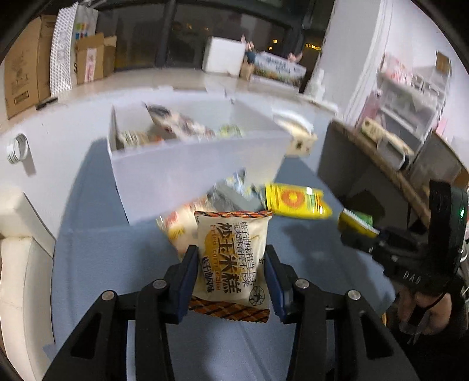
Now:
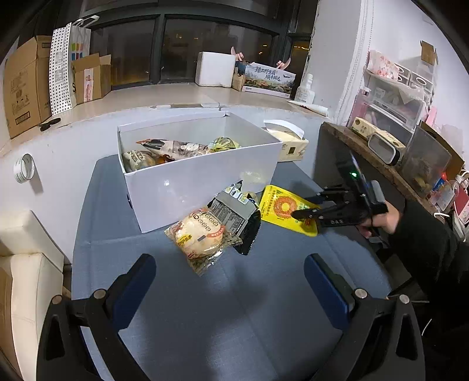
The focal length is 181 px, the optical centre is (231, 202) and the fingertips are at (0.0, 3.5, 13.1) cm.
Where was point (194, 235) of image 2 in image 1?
[188, 229]
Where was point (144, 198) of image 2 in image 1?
[134, 185]
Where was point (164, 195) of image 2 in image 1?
[157, 182]
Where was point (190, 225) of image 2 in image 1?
[184, 217]
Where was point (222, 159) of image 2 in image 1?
[225, 145]
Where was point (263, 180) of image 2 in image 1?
[268, 173]
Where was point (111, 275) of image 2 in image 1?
[92, 268]
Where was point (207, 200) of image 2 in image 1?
[207, 190]
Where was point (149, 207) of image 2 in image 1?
[139, 195]
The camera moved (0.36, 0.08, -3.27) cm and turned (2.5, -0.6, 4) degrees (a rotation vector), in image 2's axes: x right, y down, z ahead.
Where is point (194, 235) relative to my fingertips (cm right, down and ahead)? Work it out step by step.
In image 1: (188, 229)
Lens distortion: small
Corrected for the turn = (188, 229) rotated by (-2.5, 0.6, -4) degrees = (192, 240)
Parallax in y = 240 - 235 = 5 px, too small to triangulate
Depth: about 25.8 cm
Right of the camera = (x - centre x) * depth / focal length = (194 - 231) * 25.8 / 181 = -5.3 cm
Down from the camera = (y - centre y) * depth / focal length = (235 - 202) * 25.8 / 181 = 4.7 cm
From the fingertips = (right, down, depth) - fingertips = (-5.3, 4.7, 25.8) - (0.0, 3.5, 13.1) = (-5.3, 1.2, 12.7) cm
Would closing now pinch that exact spot? no
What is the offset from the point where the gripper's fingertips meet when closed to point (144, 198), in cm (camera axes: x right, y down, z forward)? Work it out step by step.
In image 1: (134, 185)
Lens distortion: too large to triangulate
Depth: about 22.9 cm
Right of the camera: about -12.0 cm
Down from the camera: about -0.6 cm
From the fingertips = (right, down, depth) - fingertips = (-12.0, -0.6, 22.9) - (0.0, 3.5, 13.1) = (-12.0, -4.1, 9.8) cm
Would closing now pinch that exact spot? no
